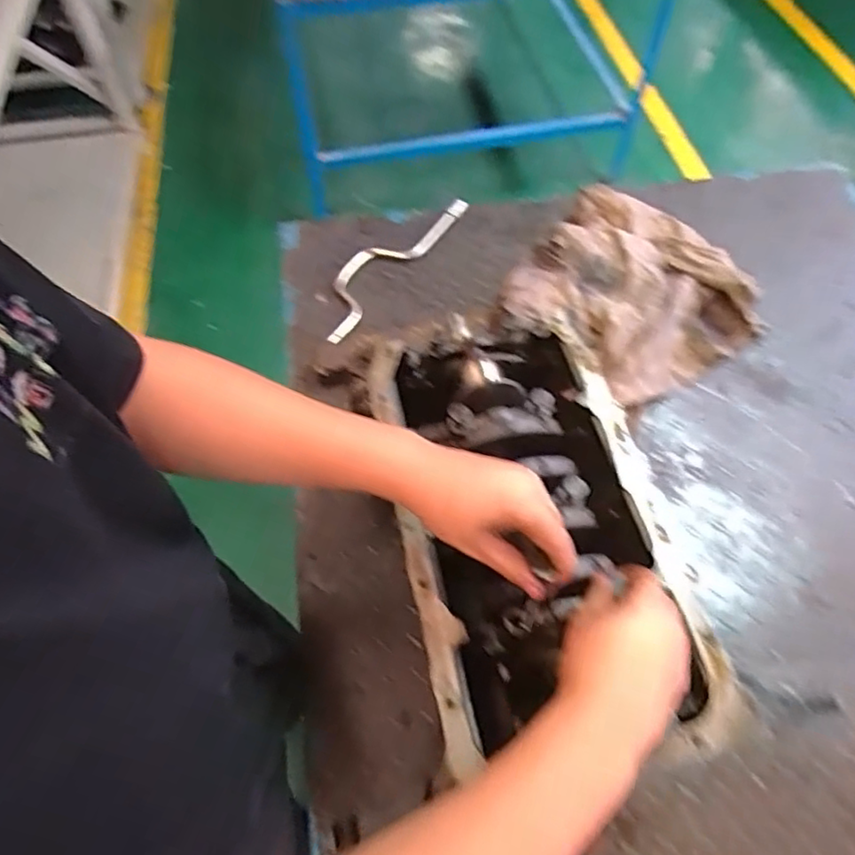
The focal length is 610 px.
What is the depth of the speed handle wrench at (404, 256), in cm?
105.0
